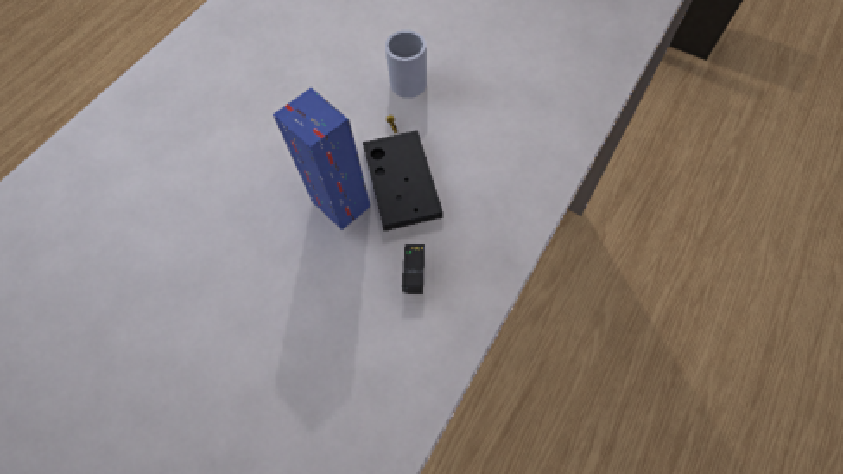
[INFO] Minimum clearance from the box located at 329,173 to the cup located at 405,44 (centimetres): 15.2
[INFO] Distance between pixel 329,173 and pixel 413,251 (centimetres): 13.0
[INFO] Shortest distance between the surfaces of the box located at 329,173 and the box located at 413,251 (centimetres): 7.5
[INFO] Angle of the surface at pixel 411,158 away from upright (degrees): 90
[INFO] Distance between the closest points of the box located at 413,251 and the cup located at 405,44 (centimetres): 23.4
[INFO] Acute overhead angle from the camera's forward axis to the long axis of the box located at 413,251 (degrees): 7
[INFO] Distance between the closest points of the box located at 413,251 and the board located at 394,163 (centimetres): 3.3
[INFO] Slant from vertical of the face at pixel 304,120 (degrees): 90
